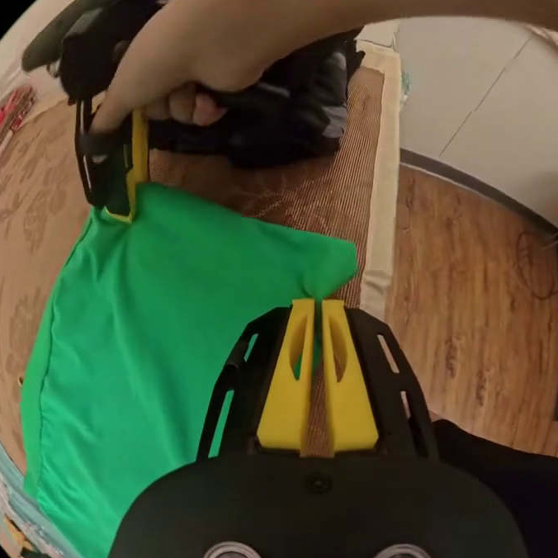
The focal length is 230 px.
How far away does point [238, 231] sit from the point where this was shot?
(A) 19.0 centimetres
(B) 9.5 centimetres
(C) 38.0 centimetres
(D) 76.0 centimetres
A

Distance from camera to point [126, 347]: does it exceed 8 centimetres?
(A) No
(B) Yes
B

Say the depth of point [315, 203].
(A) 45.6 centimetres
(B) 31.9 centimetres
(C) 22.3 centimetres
C

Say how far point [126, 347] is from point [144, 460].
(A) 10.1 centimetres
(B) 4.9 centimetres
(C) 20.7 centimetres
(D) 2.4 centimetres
A

